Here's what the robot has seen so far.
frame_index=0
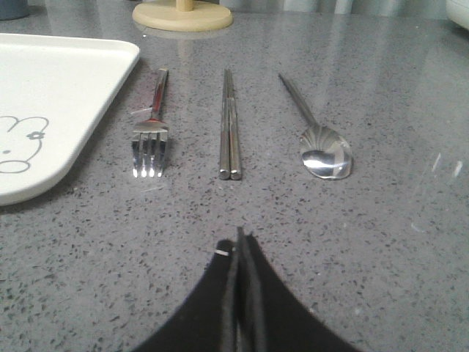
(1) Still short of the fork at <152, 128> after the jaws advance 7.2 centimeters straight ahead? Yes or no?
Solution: Yes.
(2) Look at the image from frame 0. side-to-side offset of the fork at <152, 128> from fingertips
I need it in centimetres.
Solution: 6.1 to the left
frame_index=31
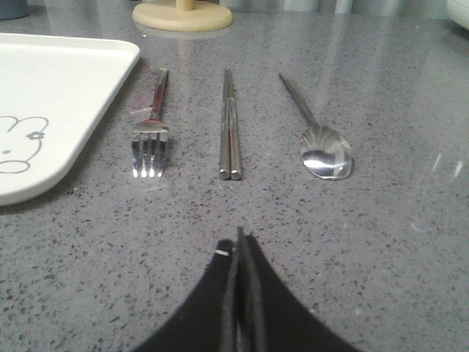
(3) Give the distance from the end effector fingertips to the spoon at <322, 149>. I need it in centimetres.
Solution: 16.3
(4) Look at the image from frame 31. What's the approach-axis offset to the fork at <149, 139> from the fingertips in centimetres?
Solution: 13.8
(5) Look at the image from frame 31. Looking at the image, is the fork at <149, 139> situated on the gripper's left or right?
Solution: left
